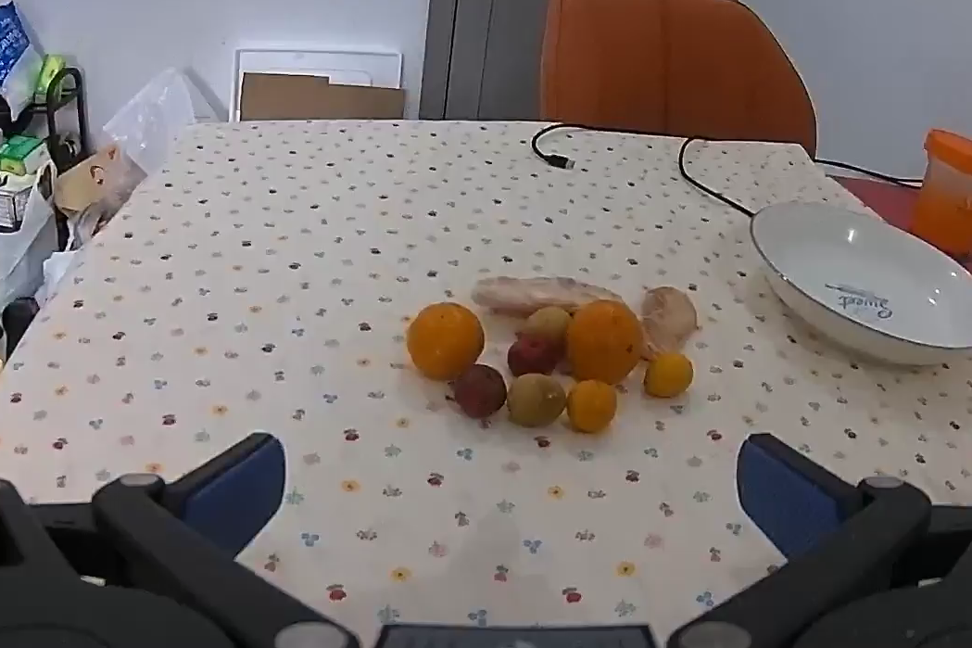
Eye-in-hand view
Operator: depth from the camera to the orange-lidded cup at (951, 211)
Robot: 60.6cm
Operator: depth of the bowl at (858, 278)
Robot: 50.9cm
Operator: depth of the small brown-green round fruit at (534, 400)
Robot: 32.0cm
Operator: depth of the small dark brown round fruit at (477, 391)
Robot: 32.3cm
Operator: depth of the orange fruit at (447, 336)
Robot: 33.9cm
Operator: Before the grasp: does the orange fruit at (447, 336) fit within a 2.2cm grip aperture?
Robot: no
